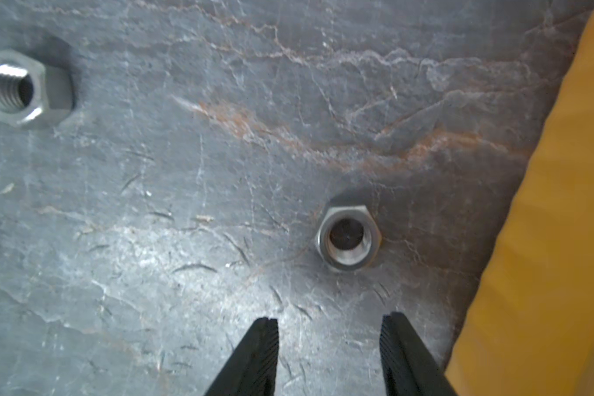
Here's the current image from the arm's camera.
Carrying the small silver hexagonal metal nut seen at x=349, y=238 to the shiny silver hex nut seen at x=22, y=90 means a horizontal move to the left in the frame.
In this shot, the vertical image direction of the shiny silver hex nut seen at x=22, y=90 with respect to the small silver hexagonal metal nut seen at x=349, y=238 is up.
